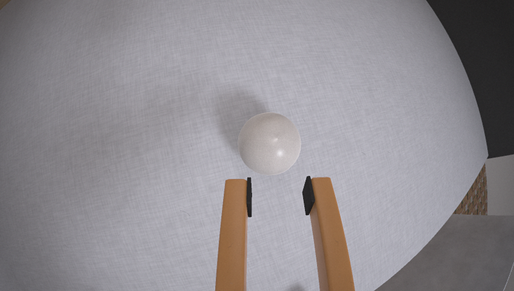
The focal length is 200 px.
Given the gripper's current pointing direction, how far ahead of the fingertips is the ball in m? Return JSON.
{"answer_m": 0.050}
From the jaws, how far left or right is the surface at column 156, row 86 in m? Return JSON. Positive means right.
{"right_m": -0.121}
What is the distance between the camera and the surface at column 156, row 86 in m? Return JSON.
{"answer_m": 0.195}
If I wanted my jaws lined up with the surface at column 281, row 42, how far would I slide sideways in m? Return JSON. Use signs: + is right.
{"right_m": 0.021}
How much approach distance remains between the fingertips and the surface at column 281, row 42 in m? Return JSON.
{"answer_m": 0.202}
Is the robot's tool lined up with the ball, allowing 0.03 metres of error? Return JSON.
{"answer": true}
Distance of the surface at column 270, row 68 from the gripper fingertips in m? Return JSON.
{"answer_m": 0.165}
